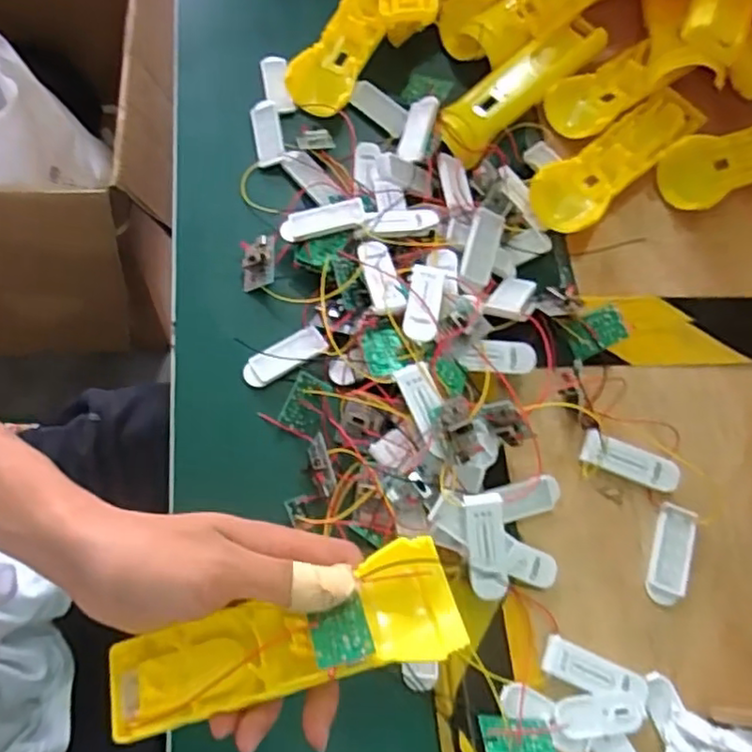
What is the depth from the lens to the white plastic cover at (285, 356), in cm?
42.9
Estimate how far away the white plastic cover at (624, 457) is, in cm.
39.9
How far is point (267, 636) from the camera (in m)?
0.282
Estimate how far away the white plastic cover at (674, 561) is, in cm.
38.5
